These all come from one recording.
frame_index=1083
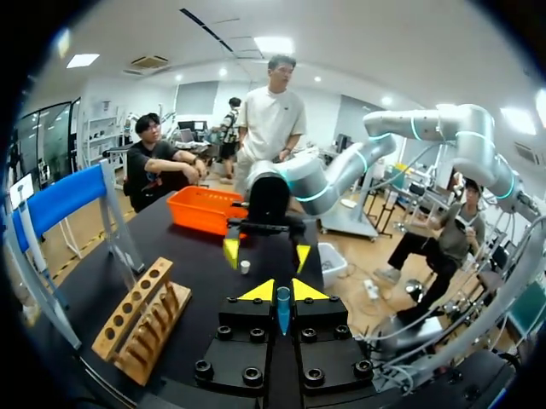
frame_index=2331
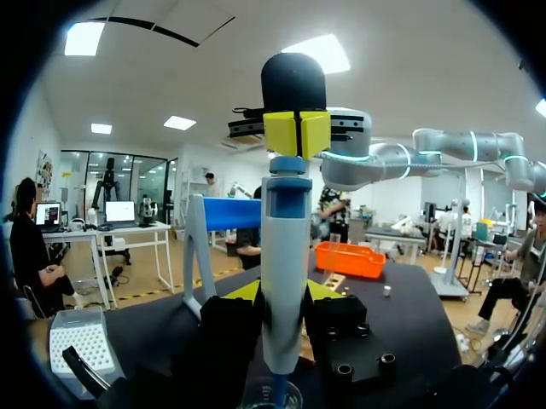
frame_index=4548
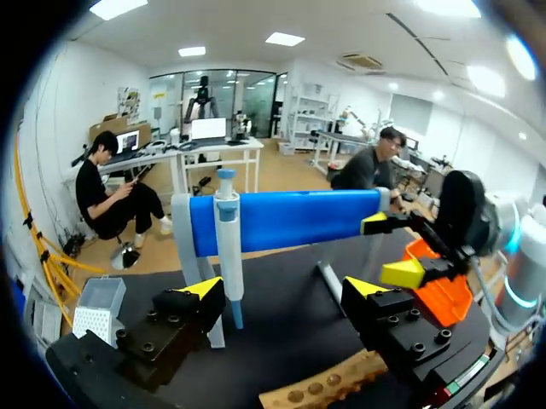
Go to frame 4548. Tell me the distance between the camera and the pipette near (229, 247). The pipette near (229, 247) sits about 16.9 centimetres away.
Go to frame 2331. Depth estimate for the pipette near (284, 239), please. 9.3 centimetres.
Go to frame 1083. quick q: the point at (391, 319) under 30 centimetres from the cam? No
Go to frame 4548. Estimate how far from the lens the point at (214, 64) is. It's about 360.7 centimetres away.
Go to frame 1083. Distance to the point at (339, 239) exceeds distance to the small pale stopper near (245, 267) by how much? The point at (339, 239) is farther by 167.5 centimetres.
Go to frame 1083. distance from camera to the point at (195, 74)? Maybe 334.3 centimetres.
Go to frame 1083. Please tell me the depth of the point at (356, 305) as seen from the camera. Roughly 121.0 centimetres from the viewpoint.
